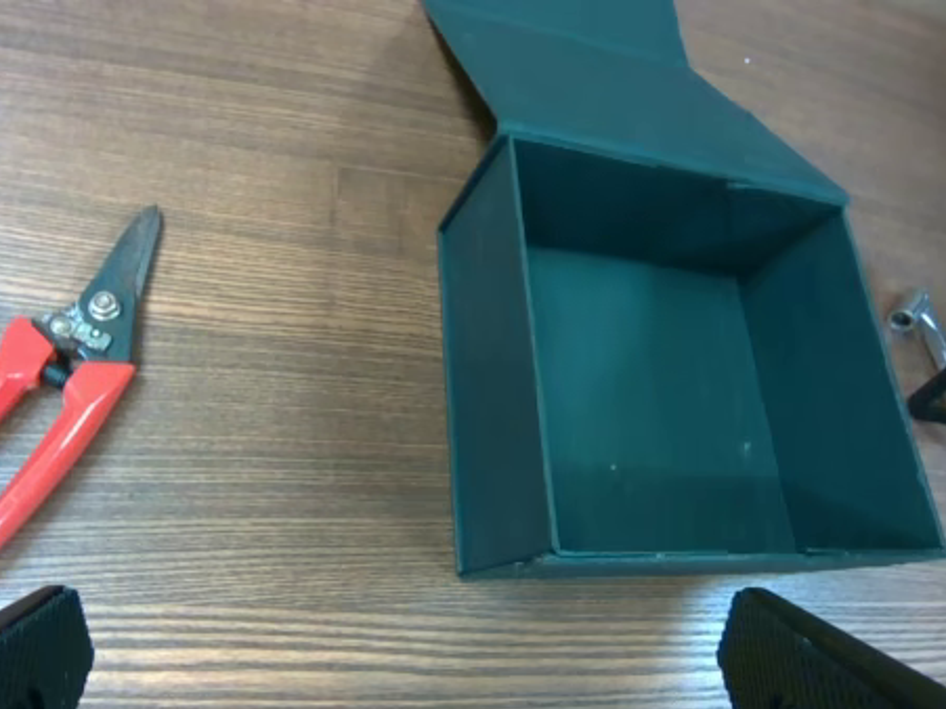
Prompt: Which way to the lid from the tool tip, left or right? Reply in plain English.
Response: The answer is right.

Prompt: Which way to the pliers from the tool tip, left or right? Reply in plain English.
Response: The answer is left.

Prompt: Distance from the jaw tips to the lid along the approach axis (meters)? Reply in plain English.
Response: About 0.369 m along the axis.

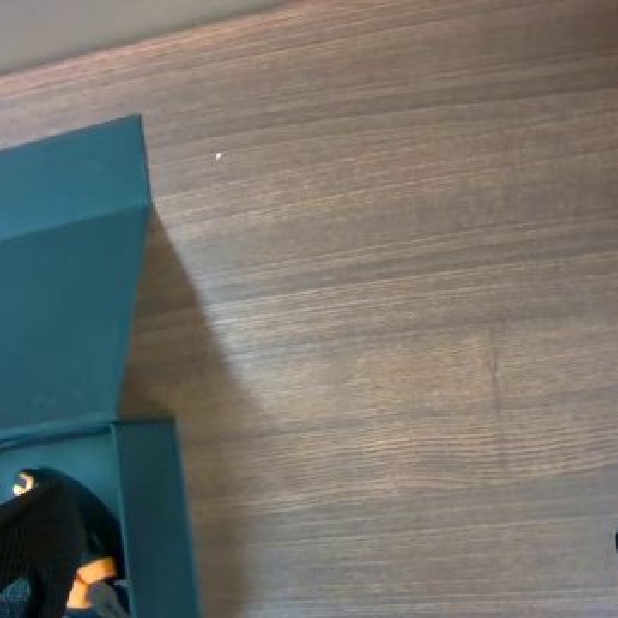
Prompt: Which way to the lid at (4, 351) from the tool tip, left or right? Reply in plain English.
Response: The answer is left.

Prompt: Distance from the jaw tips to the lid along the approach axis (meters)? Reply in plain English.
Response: About 0.254 m along the axis.

